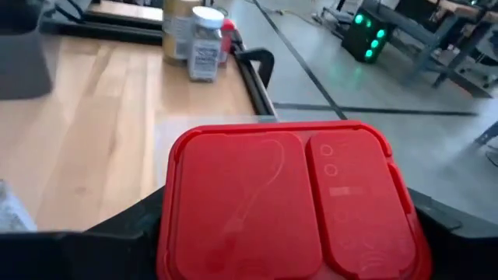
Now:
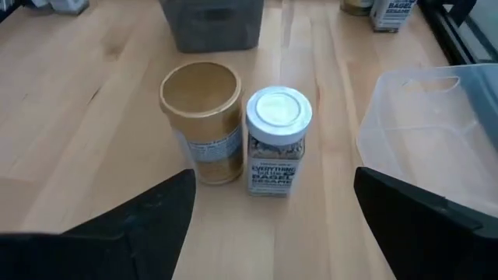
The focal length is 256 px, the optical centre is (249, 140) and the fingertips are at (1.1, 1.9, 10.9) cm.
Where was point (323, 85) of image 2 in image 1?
[122, 137]
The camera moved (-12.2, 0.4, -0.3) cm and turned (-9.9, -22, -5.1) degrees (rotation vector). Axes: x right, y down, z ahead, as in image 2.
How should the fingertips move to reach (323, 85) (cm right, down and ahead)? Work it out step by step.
Match in image 1: (122, 137)
Lens distortion: small
Without the rotation = (122, 137) rotated by (9.9, 22, 5.1) degrees = (231, 88)
Parallax in x = 231 - 323 = -92 px
Pixels from centre = 231 - 249 = -18 px
Depth = (focal length · move right - pixels from centre · move ahead) / parallax = (256 · (-12.2) - (-18) · (-0.3)) / (-92) = (-3123.2 - 5.4) / (-92) = -3128.6 / (-92) = 34.0 cm
Right of the camera = (x - centre x) · depth / focal length = (323 - 249) · 34.0 / 256 = 9.8 cm
Down from the camera = (y - centre y) · depth / focal length = (85 - 140) · 34.0 / 256 = -7.3 cm
Offset = (right, down, depth) - fingertips = (9.8, -7.3, 34.0) - (1.1, 1.9, 10.9) = (8.7, -9.2, 23.1) cm
Would closing now pinch that exact spot? no
